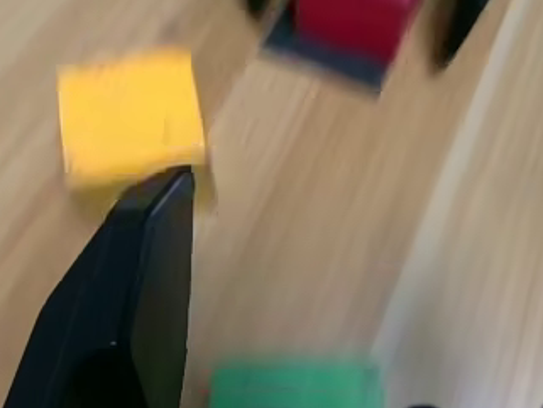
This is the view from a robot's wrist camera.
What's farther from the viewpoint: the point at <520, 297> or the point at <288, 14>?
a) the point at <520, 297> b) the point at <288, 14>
b
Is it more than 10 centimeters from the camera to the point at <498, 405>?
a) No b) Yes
b
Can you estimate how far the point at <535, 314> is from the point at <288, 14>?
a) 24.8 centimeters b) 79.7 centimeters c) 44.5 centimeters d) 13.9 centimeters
d
